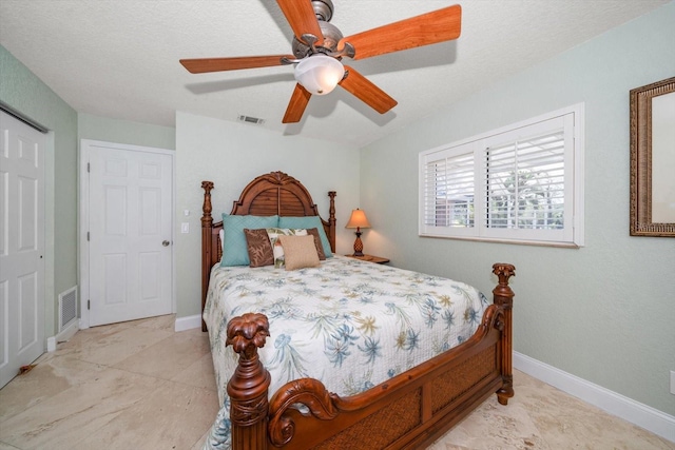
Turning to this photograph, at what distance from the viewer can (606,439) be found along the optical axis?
1484 mm

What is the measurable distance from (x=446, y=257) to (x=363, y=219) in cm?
131

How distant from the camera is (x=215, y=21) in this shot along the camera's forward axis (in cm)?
161

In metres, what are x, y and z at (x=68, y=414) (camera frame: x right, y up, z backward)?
(-1.71, -1.20, -1.65)

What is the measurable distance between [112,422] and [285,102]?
2.85 metres

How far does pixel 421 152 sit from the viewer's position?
310 cm

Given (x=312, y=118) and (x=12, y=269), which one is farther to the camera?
(x=312, y=118)

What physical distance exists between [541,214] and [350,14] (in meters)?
1.98

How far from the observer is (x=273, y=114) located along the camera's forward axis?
298 cm

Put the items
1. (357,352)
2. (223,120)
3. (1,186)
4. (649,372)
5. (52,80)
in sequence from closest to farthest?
1. (357,352)
2. (649,372)
3. (1,186)
4. (52,80)
5. (223,120)

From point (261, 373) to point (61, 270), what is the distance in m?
3.16

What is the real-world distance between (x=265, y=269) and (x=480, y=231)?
2074mm

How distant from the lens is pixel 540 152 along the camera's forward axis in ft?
6.73

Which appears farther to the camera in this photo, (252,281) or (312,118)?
(312,118)

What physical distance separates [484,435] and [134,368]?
2635 millimetres

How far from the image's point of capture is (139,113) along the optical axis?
2988 mm

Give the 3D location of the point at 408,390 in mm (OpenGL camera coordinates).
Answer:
(343, -797, -1251)

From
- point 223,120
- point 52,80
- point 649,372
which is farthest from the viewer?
point 223,120

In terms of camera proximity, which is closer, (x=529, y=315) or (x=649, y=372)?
(x=649, y=372)

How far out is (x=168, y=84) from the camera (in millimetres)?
2363

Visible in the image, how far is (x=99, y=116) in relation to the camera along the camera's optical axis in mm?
3076

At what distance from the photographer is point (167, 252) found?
135 inches

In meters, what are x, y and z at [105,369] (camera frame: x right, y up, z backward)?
(-1.92, -1.20, -2.15)
